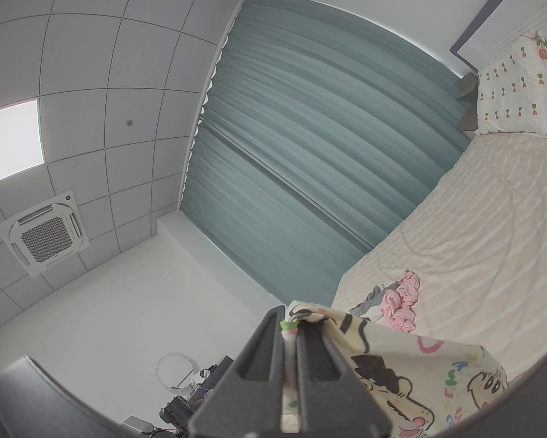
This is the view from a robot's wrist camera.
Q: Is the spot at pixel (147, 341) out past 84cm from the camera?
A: yep
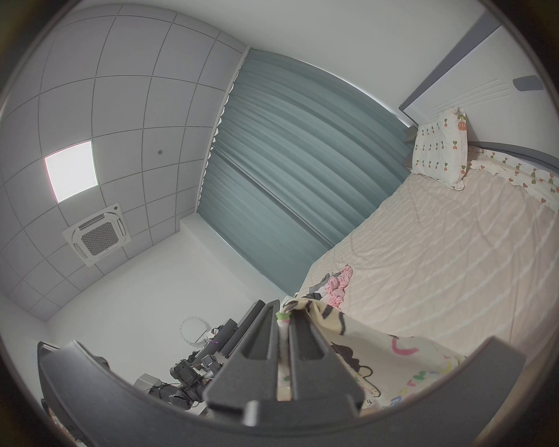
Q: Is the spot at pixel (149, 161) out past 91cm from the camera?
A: yep
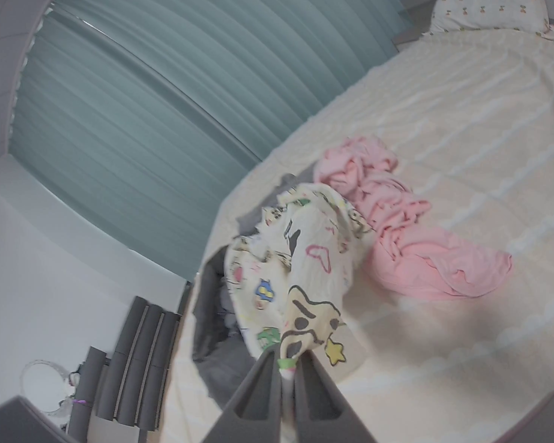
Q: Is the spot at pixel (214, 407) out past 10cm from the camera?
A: yep
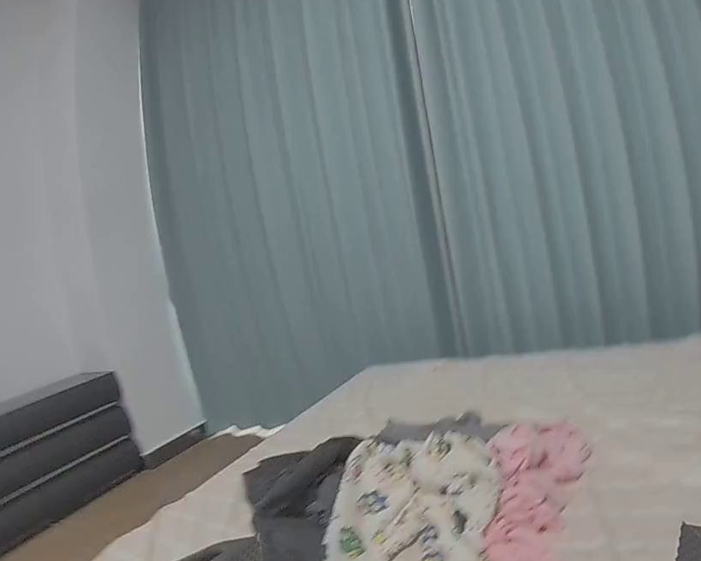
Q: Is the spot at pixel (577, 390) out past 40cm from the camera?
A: yep
